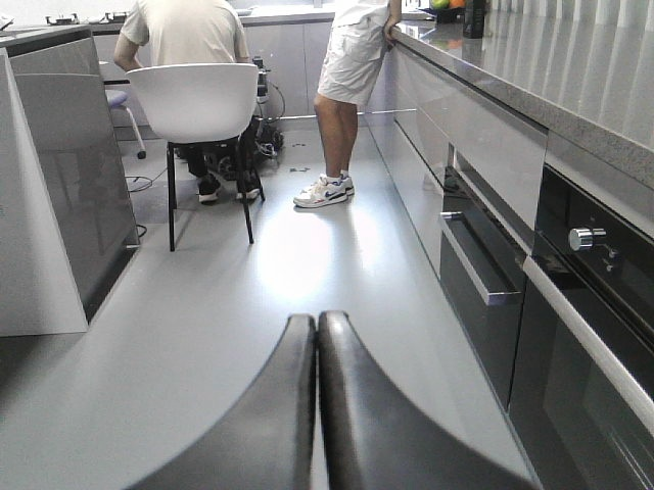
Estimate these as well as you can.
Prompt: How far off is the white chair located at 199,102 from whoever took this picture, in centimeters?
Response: The white chair located at 199,102 sits about 204.5 cm away.

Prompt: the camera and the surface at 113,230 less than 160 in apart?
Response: yes

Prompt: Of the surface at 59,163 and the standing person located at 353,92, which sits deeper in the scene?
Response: The standing person located at 353,92 is further.

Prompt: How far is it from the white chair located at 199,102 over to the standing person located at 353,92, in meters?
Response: Estimated: 0.718 m.

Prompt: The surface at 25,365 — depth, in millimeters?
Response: The camera is 1591 mm from the surface at 25,365.

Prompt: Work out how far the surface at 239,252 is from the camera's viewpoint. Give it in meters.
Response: 2.179 m or so.

